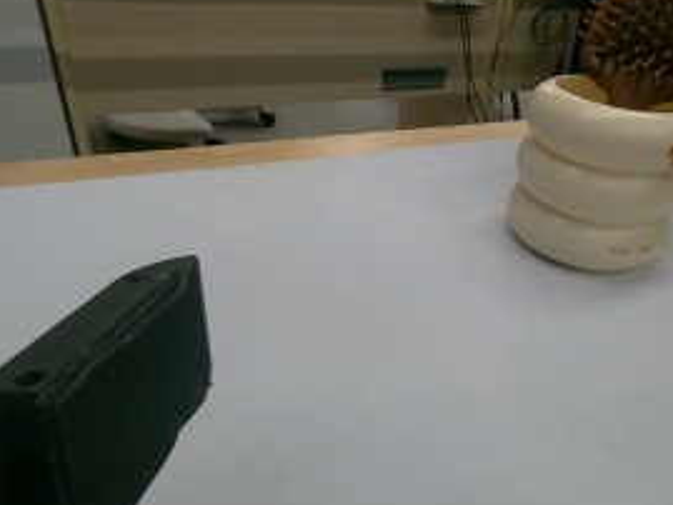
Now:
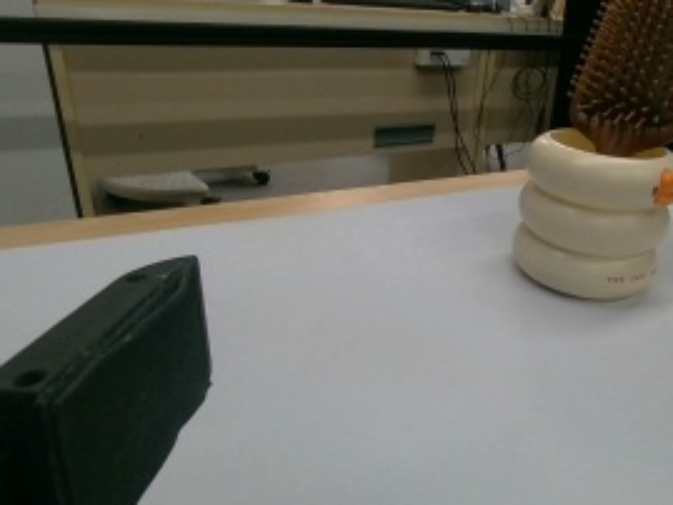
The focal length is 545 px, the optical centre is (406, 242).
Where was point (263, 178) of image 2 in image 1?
[269, 120]
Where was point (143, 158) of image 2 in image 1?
[140, 95]
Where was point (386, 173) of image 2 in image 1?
[396, 118]
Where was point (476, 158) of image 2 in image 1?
[489, 106]
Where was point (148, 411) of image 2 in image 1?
on the gripper
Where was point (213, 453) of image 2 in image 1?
hidden
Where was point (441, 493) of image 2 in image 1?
[392, 502]
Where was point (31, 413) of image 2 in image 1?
on the gripper
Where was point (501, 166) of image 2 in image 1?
[515, 114]
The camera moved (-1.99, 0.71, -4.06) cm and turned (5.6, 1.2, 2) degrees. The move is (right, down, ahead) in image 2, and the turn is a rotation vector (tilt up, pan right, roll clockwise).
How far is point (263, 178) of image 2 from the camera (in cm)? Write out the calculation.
Match in image 1: (269, 120)
Lens distortion: small
Corrected for the turn = (269, 120) rotated by (-5.6, -1.2, -2) degrees = (256, 179)
Parallax in x = 256 - 263 = -7 px, too small to triangulate
Depth by eye ≈ 220.2 cm
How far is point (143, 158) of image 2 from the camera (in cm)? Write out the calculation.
Match in image 1: (140, 95)
Lens distortion: small
Corrected for the turn = (140, 95) rotated by (-5.6, -1.2, -2) degrees = (127, 159)
Parallax in x = 127 - 143 = -16 px
Pixels from centre = 127 - 406 = -279 px
Depth = (focal length × move right - pixels from centre × move ahead) / parallax = (545 × (-1.99) - (-279) × (-4.06)) / (-16) = (-1084.55 - 1132.74) / (-16) = -2217.29 / (-16) = 138.6 cm
